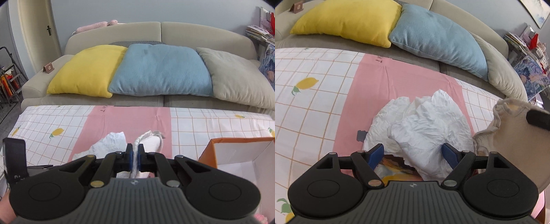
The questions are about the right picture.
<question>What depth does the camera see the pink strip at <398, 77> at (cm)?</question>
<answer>30 centimetres</answer>
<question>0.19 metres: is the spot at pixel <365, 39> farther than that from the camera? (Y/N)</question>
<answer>Y</answer>
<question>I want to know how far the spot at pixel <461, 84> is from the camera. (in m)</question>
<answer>0.38 metres</answer>
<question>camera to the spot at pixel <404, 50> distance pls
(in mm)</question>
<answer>390 millimetres</answer>
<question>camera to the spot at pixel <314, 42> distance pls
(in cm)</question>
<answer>28 centimetres</answer>
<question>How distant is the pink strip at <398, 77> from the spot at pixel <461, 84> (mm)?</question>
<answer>207 millimetres</answer>
